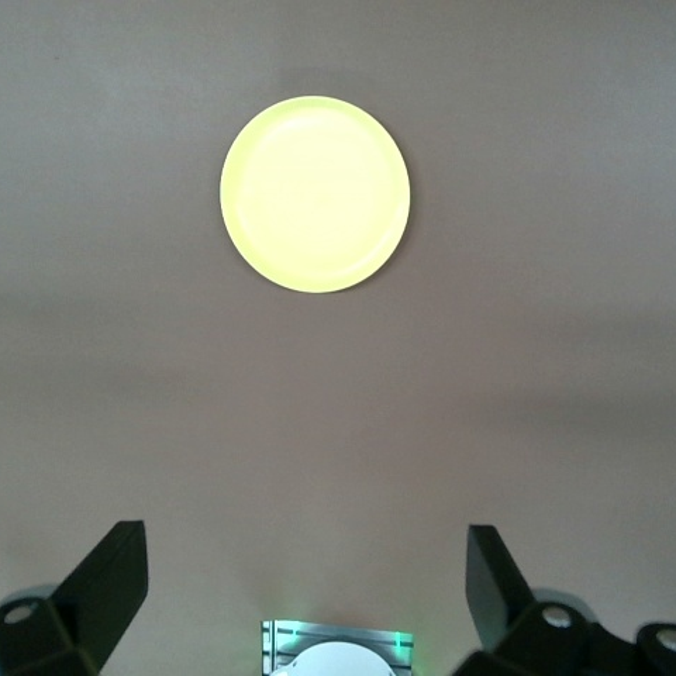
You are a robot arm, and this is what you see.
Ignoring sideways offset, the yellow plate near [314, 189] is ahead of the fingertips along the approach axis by 15.7 inches.
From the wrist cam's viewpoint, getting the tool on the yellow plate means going up.
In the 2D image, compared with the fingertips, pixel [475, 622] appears lower.
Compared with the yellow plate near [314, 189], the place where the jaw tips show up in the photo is lower.
